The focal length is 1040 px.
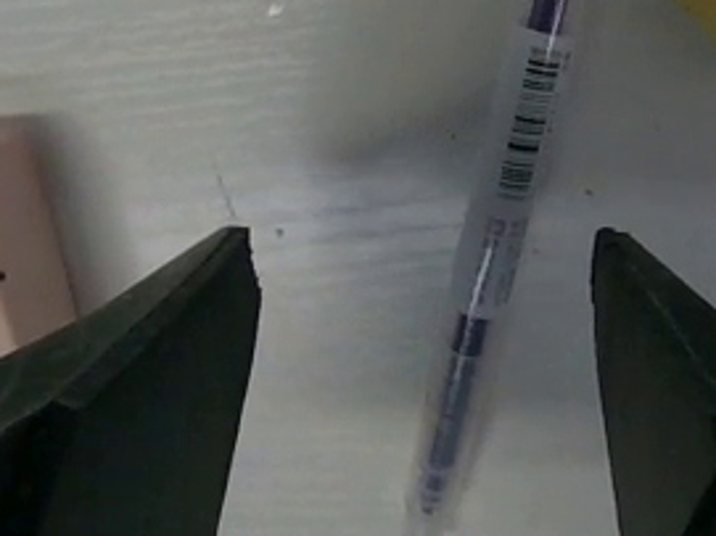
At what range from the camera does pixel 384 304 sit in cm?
17.8

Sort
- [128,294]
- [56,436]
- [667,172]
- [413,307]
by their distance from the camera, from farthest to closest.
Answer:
1. [413,307]
2. [667,172]
3. [128,294]
4. [56,436]

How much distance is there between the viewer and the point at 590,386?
179 mm

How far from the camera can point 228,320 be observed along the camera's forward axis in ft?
0.44

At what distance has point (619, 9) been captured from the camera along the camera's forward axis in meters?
0.15

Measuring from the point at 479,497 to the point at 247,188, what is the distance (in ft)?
0.23

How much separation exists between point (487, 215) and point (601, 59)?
0.03 metres

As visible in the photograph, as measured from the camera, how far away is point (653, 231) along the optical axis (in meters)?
0.16

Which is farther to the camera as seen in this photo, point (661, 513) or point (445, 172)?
point (445, 172)

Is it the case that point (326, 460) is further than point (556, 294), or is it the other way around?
point (326, 460)

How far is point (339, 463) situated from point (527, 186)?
68mm

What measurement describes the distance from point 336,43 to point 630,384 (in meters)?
0.07

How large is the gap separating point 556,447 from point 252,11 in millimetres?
92

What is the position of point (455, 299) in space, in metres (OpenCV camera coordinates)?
(0.016, 0.005, 0.174)

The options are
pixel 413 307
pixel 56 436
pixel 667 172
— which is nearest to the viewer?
pixel 56 436

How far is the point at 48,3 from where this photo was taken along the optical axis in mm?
162

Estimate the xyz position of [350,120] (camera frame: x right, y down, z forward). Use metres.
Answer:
(-0.001, -0.023, 0.163)

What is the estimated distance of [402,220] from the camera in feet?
0.56

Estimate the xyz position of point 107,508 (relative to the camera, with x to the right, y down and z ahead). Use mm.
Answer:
(-21, 20, 94)

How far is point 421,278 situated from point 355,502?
0.164 feet

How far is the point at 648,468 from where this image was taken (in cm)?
10.5

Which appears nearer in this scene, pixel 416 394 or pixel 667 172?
pixel 667 172

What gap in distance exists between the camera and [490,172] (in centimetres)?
15.9
